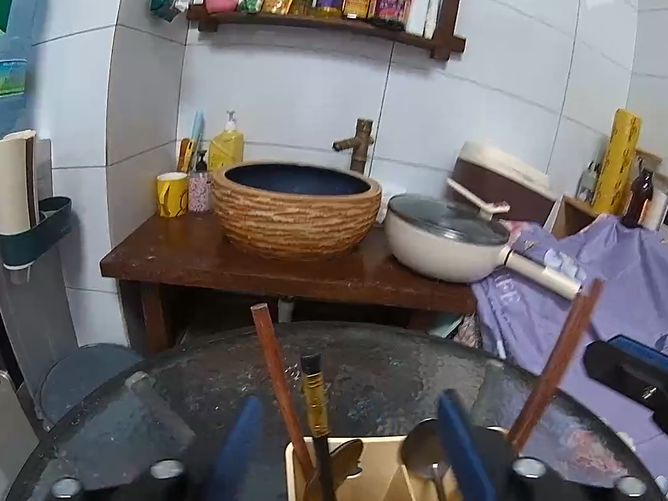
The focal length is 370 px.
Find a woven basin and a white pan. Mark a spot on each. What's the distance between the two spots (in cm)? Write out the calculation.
Woven basin: at (276, 210), depth ≈ 65.5 cm
White pan: at (446, 242), depth ≈ 69.3 cm
Gap in the image plane ≈ 32.6 cm
Depth gap = 69.3 − 65.5 = 3.8 cm
Total distance = √(gap in the image plane² + depth gap²) = √(32.6² + 3.8²) = 32.8 cm
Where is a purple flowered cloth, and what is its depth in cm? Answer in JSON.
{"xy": [663, 299], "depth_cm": 65.9}
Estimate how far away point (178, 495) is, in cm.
7.0
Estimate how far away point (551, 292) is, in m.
0.708
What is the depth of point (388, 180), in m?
1.070
